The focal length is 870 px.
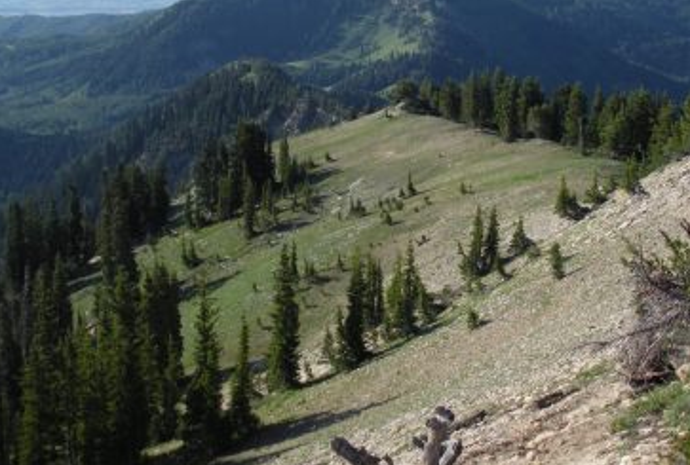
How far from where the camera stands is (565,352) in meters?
31.8

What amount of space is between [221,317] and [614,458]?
62650 millimetres

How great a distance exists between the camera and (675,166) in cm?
5206

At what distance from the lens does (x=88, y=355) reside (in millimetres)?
52352

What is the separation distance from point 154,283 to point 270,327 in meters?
9.63

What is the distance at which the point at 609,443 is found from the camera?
1991 centimetres

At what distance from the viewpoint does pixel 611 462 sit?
61.2 ft

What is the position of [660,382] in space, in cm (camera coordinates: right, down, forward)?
(826, 395, 2241)

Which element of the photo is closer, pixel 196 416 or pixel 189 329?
pixel 196 416

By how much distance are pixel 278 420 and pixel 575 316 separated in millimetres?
18956

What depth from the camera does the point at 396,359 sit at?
164 feet

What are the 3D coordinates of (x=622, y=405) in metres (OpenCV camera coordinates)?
(7.13, 4.45, 22.12)

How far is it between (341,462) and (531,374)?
23.9 feet

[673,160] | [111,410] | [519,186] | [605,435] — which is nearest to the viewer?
[605,435]

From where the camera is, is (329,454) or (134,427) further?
(134,427)

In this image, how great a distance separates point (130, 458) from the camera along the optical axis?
47170mm

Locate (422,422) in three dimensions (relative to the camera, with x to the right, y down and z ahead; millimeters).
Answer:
(2834, 6801, 31640)

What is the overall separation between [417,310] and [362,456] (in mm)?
44343

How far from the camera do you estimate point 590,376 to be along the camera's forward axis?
25898 millimetres

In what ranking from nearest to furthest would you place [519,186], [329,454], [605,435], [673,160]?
1. [605,435]
2. [329,454]
3. [673,160]
4. [519,186]

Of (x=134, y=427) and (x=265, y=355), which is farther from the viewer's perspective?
(x=265, y=355)

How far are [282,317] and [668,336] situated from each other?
3654cm

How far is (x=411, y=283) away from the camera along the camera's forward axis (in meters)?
58.5
